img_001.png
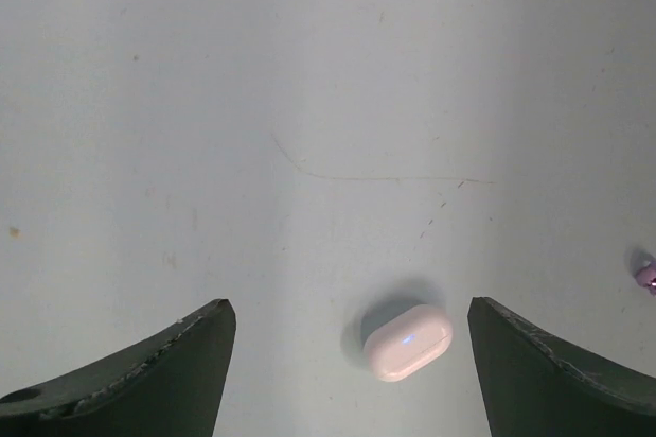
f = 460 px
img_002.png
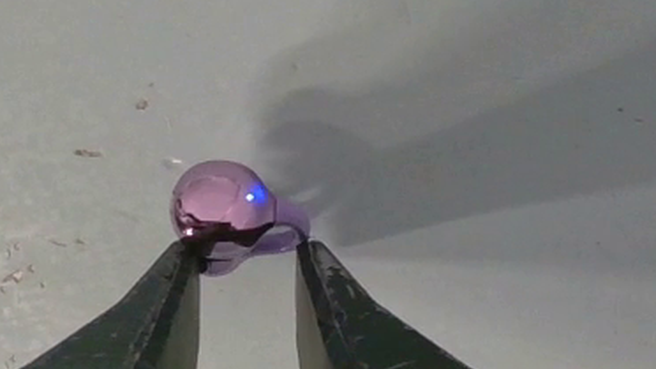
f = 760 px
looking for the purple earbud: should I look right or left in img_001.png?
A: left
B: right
B
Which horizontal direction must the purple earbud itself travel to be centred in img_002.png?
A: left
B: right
B
